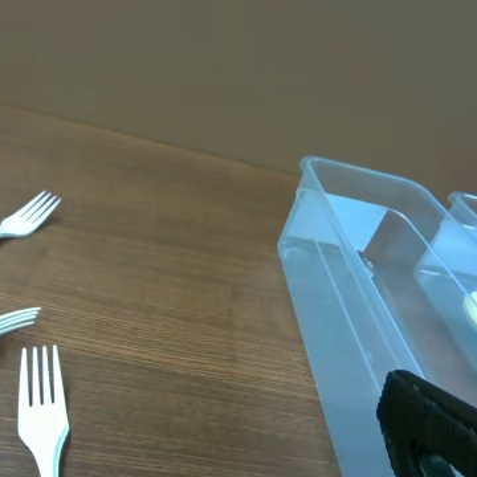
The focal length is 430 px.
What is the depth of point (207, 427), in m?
0.27
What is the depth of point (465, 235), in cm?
40.3
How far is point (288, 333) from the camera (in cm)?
35.2
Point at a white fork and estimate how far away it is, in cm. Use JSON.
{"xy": [48, 398], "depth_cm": 25.3}
